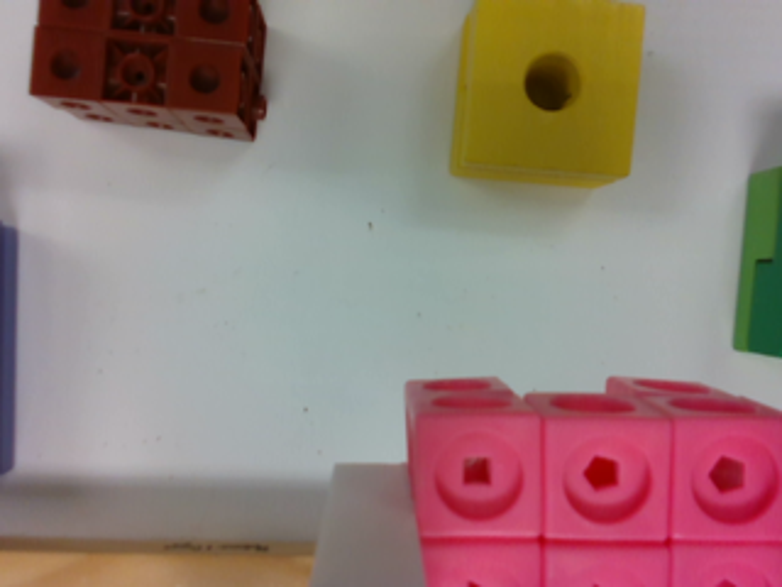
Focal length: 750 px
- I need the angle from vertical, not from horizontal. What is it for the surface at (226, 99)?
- ~84 deg
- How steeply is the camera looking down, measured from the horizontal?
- ~86 deg
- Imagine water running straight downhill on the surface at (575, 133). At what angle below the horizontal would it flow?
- ~0 deg
